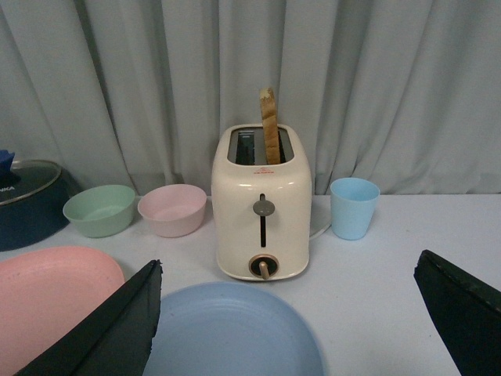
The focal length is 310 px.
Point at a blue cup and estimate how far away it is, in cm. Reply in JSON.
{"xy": [355, 201], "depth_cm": 45.6}
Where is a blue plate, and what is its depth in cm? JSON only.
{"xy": [221, 328], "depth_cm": 36.4}
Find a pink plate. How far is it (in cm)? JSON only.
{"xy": [51, 286], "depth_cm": 42.6}
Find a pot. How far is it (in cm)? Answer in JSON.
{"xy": [34, 188], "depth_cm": 49.4}
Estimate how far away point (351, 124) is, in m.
0.52
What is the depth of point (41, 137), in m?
0.56
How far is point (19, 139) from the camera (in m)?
0.56
